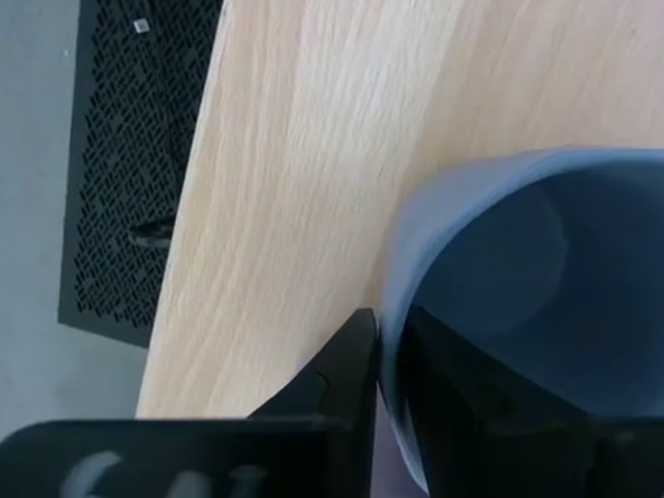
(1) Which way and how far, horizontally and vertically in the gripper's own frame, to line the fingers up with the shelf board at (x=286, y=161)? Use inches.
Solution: left 1.4 inches and up 1.0 inches
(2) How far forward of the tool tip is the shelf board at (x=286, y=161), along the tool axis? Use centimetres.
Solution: 9.2 centimetres
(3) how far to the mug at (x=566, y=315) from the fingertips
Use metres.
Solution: 0.083 metres
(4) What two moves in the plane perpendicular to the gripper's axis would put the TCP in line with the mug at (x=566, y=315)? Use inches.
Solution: right 2.6 inches and down 0.8 inches
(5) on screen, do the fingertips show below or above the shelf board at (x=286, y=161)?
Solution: below
